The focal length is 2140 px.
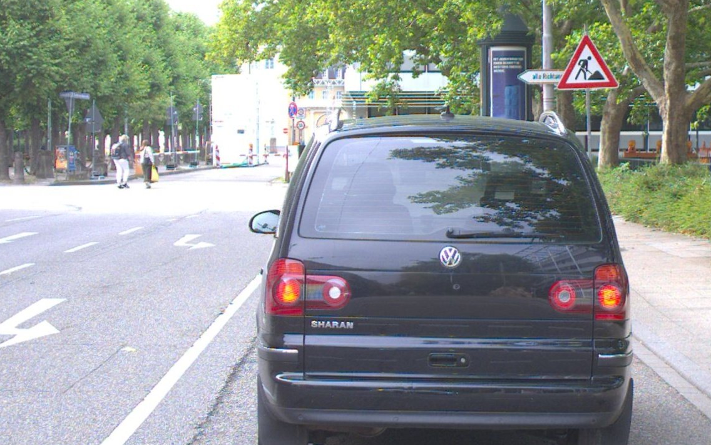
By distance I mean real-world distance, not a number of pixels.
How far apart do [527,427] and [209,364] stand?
6.68 metres

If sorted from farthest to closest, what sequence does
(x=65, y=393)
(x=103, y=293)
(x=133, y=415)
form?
(x=103, y=293)
(x=65, y=393)
(x=133, y=415)

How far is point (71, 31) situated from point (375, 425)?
72402 millimetres

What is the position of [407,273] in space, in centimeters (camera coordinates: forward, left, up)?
(909, -22, -22)

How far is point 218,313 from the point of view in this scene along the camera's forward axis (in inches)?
770

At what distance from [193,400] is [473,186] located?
4.72 m

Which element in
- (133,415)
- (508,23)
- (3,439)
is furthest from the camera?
(508,23)

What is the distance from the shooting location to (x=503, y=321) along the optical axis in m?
9.09

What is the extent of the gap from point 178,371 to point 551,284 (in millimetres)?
6238

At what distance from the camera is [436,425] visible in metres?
9.06

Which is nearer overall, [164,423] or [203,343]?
[164,423]

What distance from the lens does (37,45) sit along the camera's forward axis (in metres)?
77.0

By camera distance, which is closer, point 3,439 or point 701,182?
point 3,439

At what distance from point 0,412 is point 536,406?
15.5ft

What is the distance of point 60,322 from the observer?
18.3m

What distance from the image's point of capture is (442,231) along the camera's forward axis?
30.2 feet

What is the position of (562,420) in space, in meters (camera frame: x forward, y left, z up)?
(9.04, -0.87, -0.83)

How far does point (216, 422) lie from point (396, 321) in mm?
3489

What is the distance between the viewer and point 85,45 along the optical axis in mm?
79306

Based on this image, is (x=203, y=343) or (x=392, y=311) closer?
(x=392, y=311)

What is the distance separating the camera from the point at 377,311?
912 centimetres

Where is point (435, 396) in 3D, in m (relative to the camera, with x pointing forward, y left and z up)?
(9.04, -0.34, -0.73)

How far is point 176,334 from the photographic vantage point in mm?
17510
